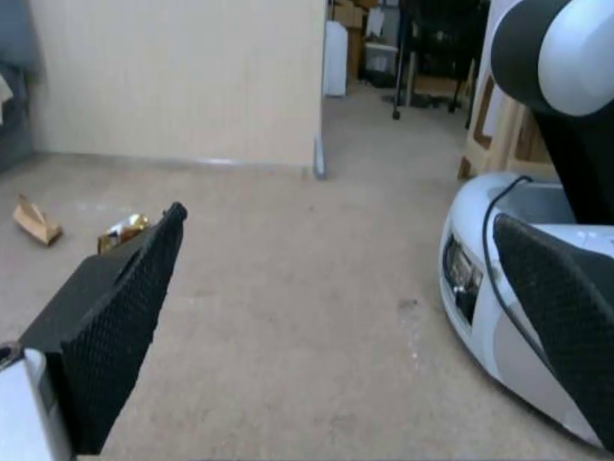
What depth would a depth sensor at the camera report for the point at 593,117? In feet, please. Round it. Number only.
2

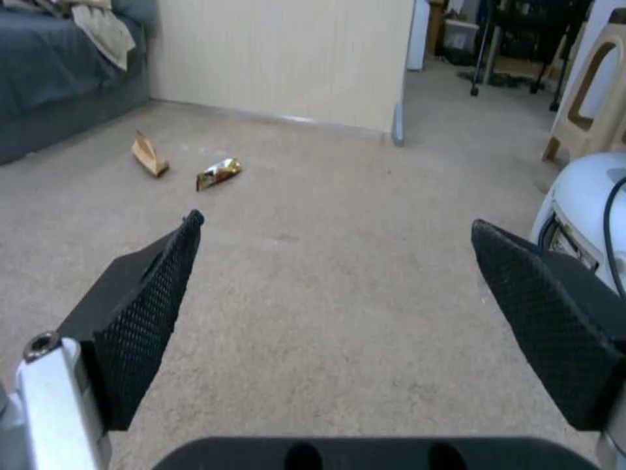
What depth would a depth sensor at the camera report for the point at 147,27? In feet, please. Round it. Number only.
4

